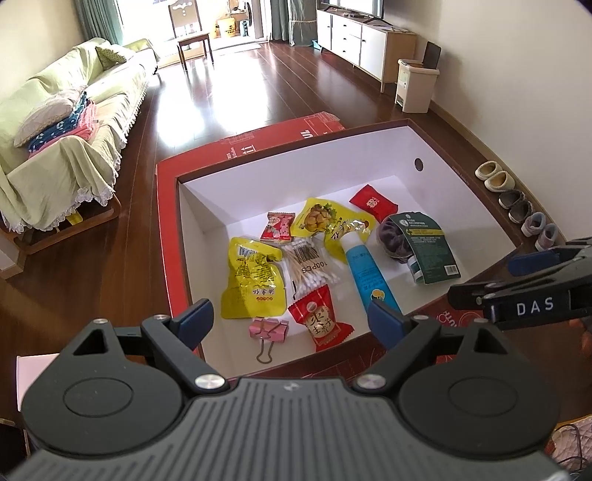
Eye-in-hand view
Say whether the point at column 261, row 87 sits closer to the lens than the point at column 173, row 151 does.

no

I'm wondering how far the point at column 261, row 87 is from the point at column 158, row 241. Measure in m.

1.73 m

What's farther from the viewpoint: the point at column 210, row 450 or the point at column 158, row 241?

the point at column 158, row 241

Has the point at column 112, row 197 got more than 3 m of space between it and the camera?

no

For this image, determine the depth of the point at column 484, row 189. Measure in m.

1.35 m

What distance separates the point at column 192, row 187 from the camera, in m?

0.33 m

need distance the point at column 112, row 197 to the point at column 192, row 187
Measure in m.

1.26 m

Estimate the distance that separates the point at column 210, row 450 and the point at column 173, row 151. Measure in m.

1.93 m

